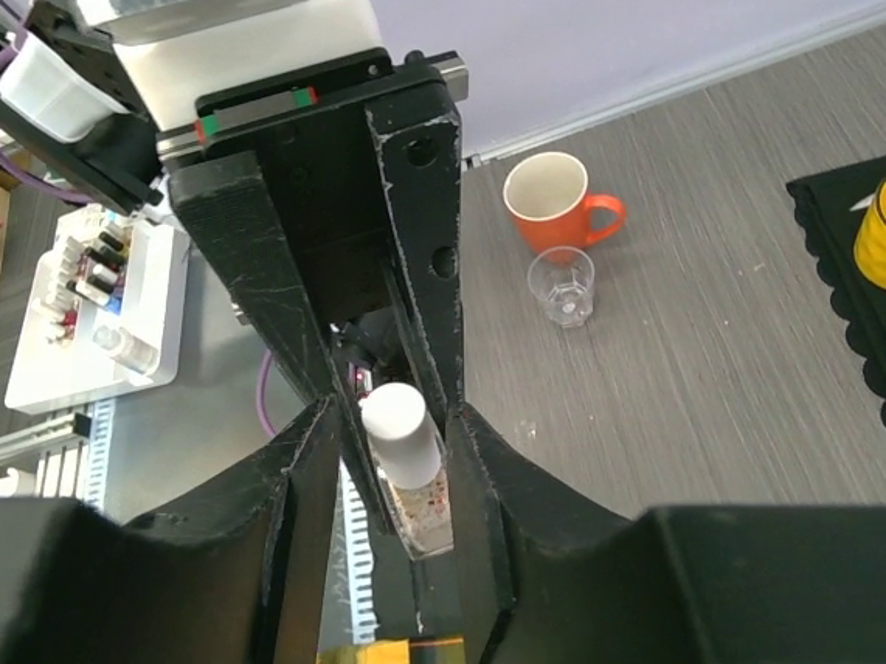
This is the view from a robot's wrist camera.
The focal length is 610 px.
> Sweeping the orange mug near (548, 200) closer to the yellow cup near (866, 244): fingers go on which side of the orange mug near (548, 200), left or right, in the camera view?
Left.
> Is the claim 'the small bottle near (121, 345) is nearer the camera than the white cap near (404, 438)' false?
Yes.
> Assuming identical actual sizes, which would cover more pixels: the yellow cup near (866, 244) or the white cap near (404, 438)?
The white cap.
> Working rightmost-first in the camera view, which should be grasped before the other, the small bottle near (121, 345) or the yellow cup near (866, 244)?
The yellow cup.
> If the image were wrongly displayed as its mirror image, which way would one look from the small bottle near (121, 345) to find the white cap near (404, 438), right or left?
Left.
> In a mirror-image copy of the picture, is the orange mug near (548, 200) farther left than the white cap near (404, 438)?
Yes.
